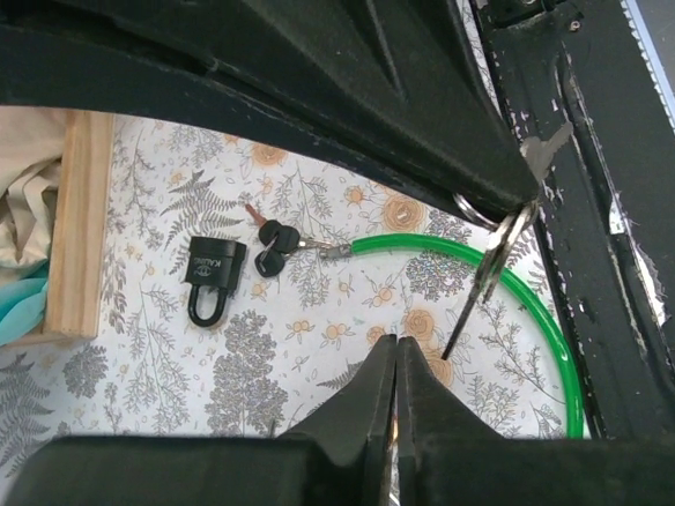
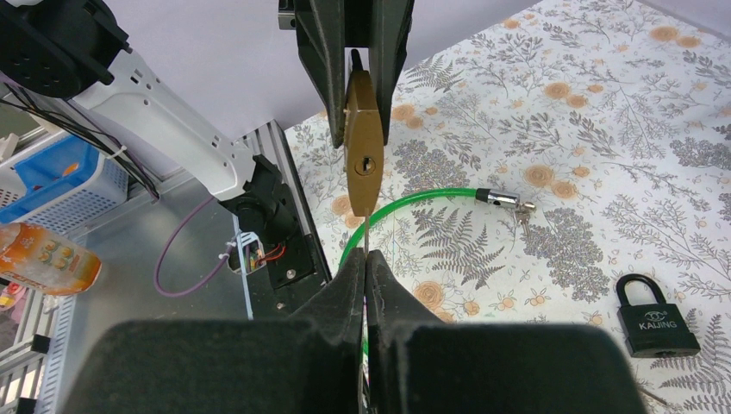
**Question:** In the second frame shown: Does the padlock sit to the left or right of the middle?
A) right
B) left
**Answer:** A)

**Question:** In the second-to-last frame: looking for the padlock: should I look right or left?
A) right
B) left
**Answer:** B)

